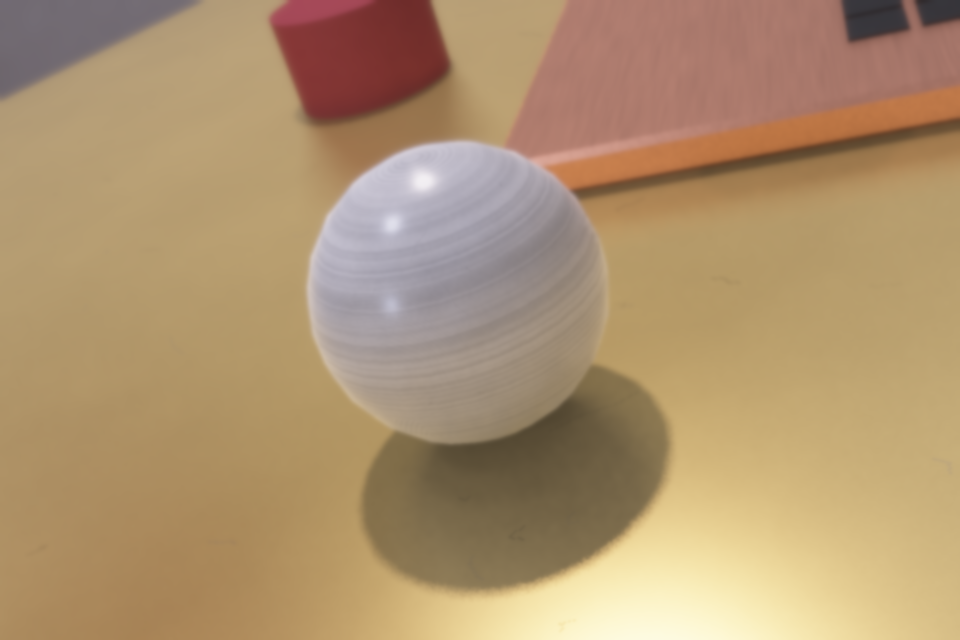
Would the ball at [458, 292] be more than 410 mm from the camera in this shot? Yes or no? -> no
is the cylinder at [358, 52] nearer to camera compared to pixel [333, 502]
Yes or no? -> no
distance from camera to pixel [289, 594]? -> 210 mm
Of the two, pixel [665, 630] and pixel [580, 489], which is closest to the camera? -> pixel [665, 630]
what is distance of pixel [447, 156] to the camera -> 211 mm
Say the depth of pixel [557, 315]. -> 204 mm
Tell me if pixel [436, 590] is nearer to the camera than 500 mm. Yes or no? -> yes
